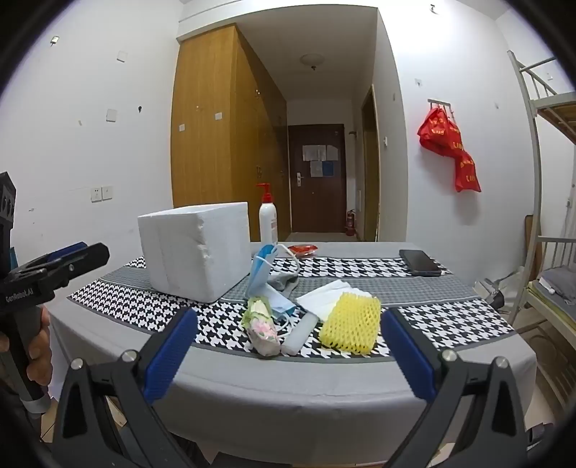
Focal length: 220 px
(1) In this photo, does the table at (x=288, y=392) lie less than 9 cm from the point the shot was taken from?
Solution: No.
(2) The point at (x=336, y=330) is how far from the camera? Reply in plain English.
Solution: Estimated at 26.2 cm.
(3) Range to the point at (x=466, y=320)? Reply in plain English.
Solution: About 25.2 cm from the camera.
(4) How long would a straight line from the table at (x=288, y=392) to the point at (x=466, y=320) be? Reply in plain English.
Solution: ~29.3 cm
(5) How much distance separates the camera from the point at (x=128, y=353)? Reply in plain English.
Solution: Around 6.1 cm.
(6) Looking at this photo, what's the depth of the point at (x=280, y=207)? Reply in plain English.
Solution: Estimated at 340.3 cm.
